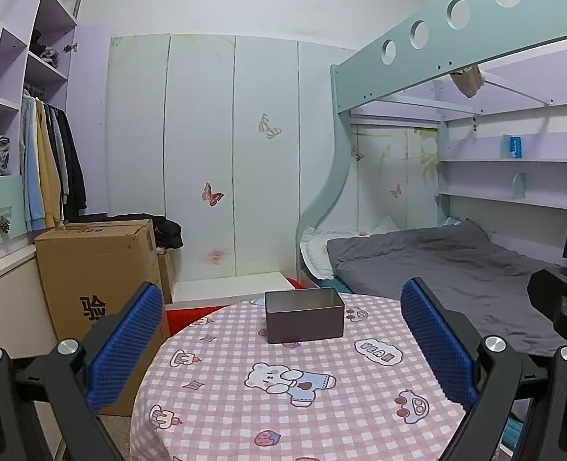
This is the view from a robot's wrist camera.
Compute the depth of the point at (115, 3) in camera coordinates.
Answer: 127.1 cm
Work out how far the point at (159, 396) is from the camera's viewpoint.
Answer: 36.5 cm
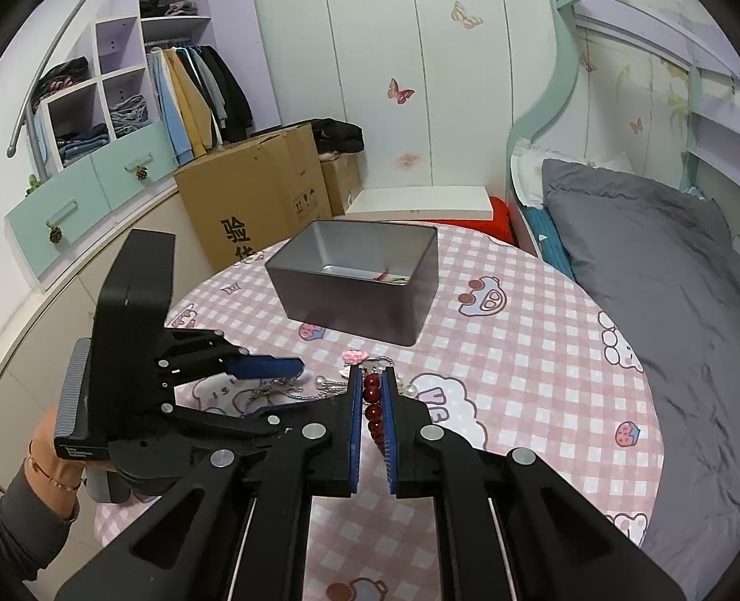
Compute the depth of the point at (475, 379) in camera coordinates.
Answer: 21.5 cm
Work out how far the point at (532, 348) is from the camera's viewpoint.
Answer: 22.6 cm
